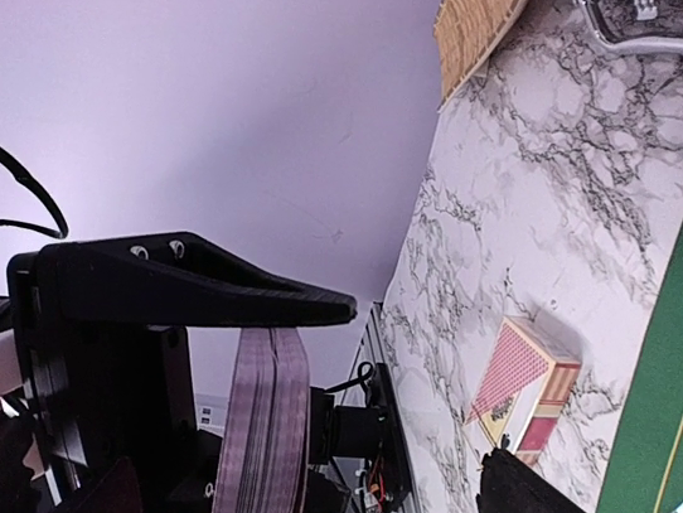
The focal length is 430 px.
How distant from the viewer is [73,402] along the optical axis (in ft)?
0.337

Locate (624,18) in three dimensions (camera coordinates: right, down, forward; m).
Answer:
(0.168, -0.138, 0.191)

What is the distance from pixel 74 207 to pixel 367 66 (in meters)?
0.452

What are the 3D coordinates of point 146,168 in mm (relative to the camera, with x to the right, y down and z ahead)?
(-260, -120, 534)

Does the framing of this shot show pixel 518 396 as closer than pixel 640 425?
No

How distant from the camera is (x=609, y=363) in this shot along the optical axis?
0.189 meters

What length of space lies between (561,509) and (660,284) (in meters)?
0.147

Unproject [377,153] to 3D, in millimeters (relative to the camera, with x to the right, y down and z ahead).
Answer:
(48, -135, 558)

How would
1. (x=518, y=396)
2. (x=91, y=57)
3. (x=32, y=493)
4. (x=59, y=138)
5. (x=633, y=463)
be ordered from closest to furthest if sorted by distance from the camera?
(x=32, y=493) < (x=633, y=463) < (x=518, y=396) < (x=91, y=57) < (x=59, y=138)

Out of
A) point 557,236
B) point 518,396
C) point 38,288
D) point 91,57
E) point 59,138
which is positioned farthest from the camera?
point 59,138

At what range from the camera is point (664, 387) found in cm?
14.7

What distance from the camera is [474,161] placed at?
0.388m

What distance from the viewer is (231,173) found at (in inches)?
21.71

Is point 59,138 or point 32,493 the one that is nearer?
point 32,493

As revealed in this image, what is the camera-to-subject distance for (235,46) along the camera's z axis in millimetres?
475

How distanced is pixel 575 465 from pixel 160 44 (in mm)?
578

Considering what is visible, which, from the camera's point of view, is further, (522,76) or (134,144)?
(134,144)

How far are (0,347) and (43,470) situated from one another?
0.154ft

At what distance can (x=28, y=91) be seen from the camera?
1.497 feet

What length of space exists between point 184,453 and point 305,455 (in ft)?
0.291

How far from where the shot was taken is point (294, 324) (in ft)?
0.361

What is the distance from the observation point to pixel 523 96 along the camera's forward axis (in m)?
0.309

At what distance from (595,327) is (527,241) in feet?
0.312
